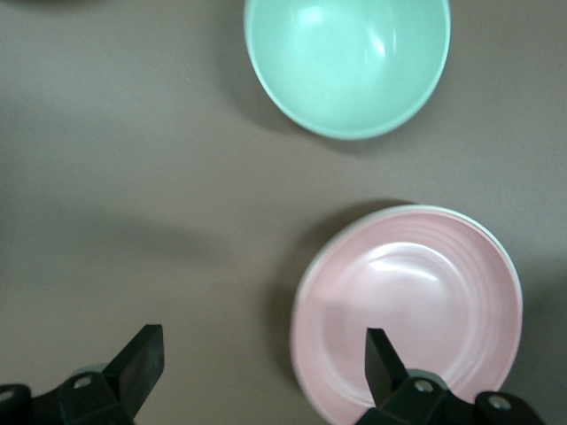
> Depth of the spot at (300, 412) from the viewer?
Close to 315 millimeters.
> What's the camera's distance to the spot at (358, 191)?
289 millimeters or so.
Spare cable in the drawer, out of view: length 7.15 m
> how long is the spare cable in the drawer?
The spare cable is 7.15 m long.
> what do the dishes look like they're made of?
Glossy plastic or glazed ceramic
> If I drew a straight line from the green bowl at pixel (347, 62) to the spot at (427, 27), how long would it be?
Just about 59 millimeters.
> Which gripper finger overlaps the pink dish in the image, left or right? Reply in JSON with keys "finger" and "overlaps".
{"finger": "right", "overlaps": "pink dish"}
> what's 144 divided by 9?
144 divided by 9 is 16.
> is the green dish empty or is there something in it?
The part of the green dish in view looks empty.
